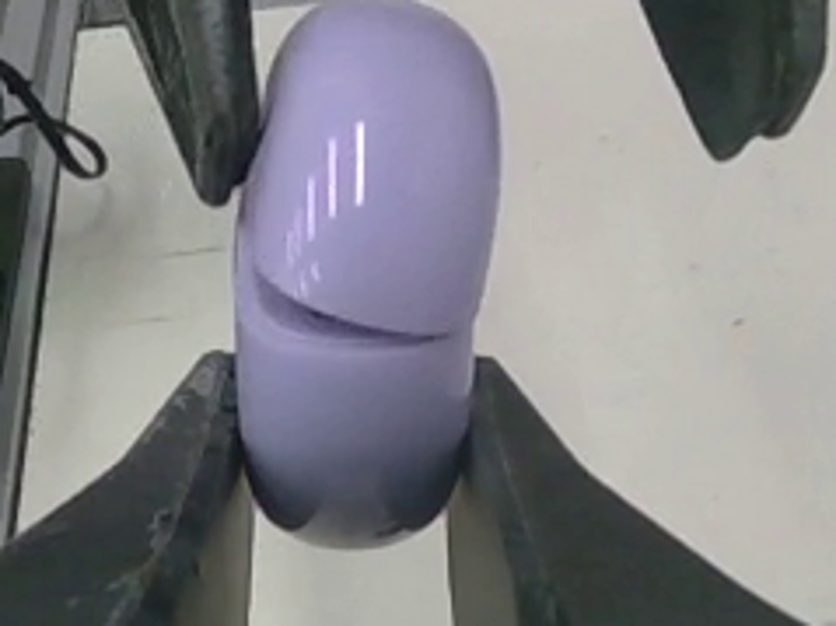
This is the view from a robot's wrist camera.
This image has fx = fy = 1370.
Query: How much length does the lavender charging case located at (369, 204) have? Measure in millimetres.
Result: 48 millimetres
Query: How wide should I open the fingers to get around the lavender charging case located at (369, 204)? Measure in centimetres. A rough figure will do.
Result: 2 centimetres
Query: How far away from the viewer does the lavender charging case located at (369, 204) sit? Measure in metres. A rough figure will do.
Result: 0.11 metres
